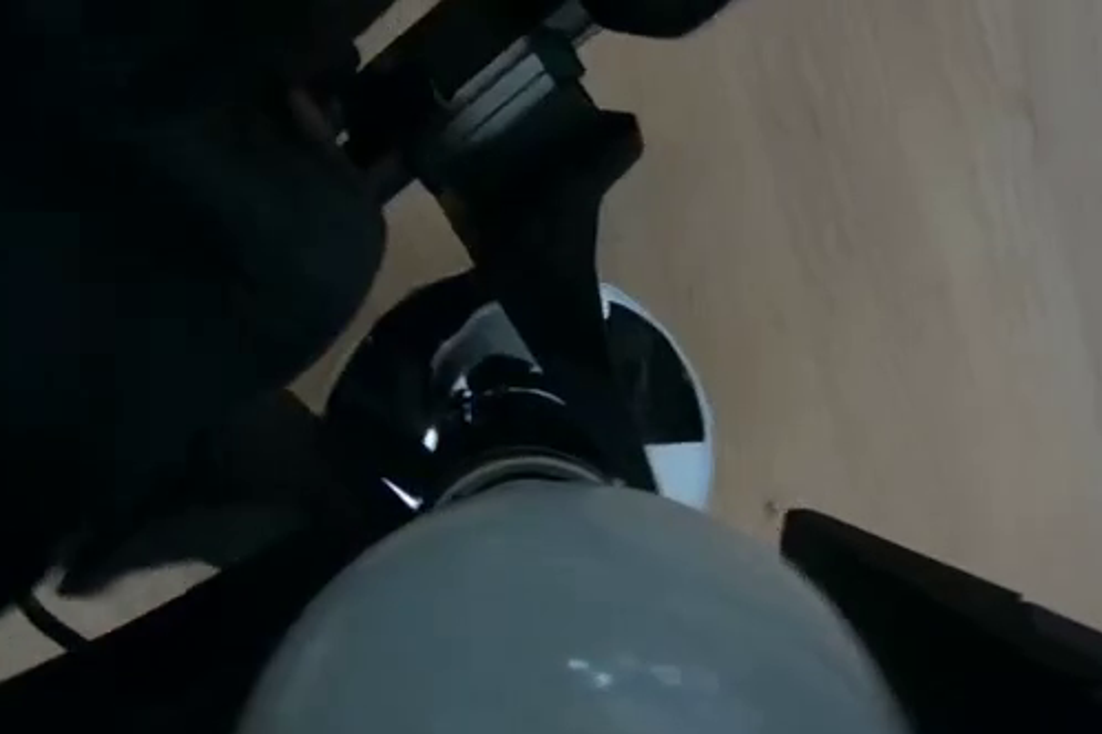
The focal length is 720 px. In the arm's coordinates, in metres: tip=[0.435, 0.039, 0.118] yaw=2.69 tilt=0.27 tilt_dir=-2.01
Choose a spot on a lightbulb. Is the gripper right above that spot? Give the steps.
Lightbulb: pixel (569, 642)
Where the gripper would land: (583, 524)
Error right in the image ≈ -0.006 m
Error up in the image ≈ 0.004 m
Image right, in the arm's axes = (cos(yaw), sin(yaw)) = (cos(2.69), sin(2.69)) = (-0.900, 0.436)
Image up, in the arm's axes = (-sin(yaw), cos(yaw)) = (-0.436, -0.900)
Move = error right · image right + error up · image up = -0.006 · (-0.900, 0.436) + 0.004 · (-0.436, -0.900) = (0.004, -0.006) m
Target = tip + move = (0.435, 0.039) + (0.004, -0.006) = (0.439, 0.033) m
Length of the move = √(0.004² + (-0.006)²) = 0.007 m
Lined up (within 0.02 m)? 0.007 < 0.02, so yes
